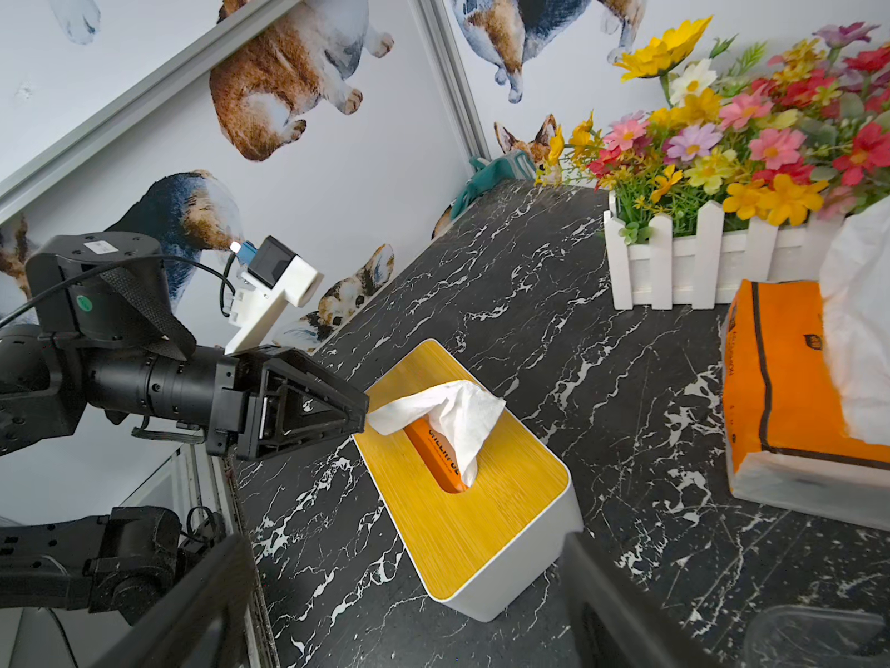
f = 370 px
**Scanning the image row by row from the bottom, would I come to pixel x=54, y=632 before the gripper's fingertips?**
yes

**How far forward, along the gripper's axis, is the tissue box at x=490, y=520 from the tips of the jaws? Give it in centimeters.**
~12.5 centimeters

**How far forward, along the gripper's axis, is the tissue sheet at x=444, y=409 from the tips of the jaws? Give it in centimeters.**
~17.8 centimeters

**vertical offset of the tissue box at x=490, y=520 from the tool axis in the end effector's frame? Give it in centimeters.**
14.2 centimeters down

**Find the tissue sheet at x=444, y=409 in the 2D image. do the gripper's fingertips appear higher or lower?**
lower

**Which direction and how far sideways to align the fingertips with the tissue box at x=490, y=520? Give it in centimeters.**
5.9 centimeters to the right

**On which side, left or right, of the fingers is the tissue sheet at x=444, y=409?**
right

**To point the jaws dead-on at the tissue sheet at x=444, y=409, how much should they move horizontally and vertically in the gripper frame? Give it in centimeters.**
2.7 centimeters to the right / 9.1 centimeters down

